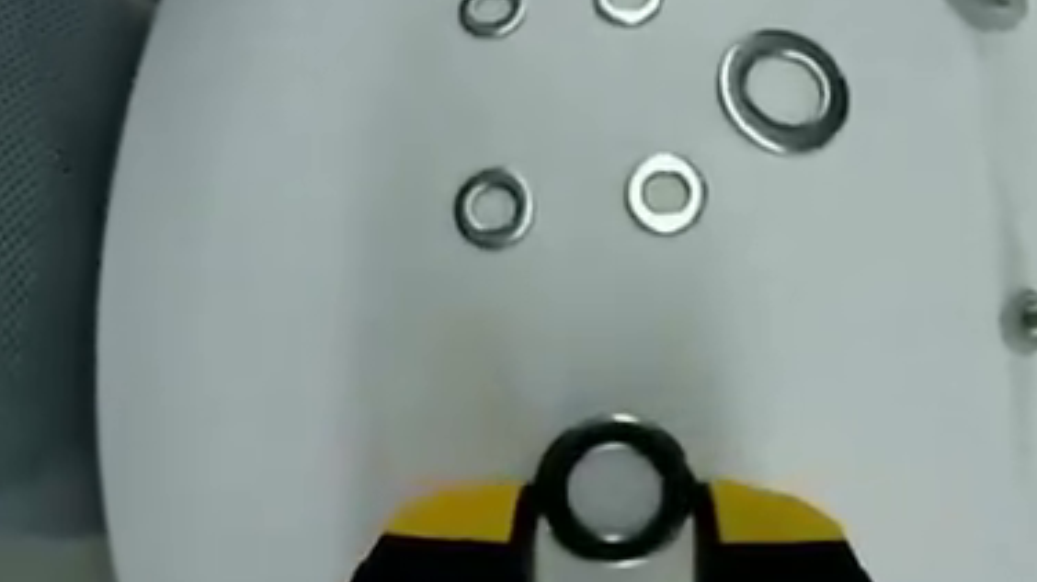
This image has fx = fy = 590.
Q: How wide does the hand have to open to take the small washer at (660, 166)?
[A] 0.8 centimetres [B] 3.9 centimetres [C] 1.8 centimetres
A: C
Q: How far away does the small washer at (660, 166) sit from the point where this was shot?
[A] 13.8 centimetres [B] 25.2 centimetres
A: A
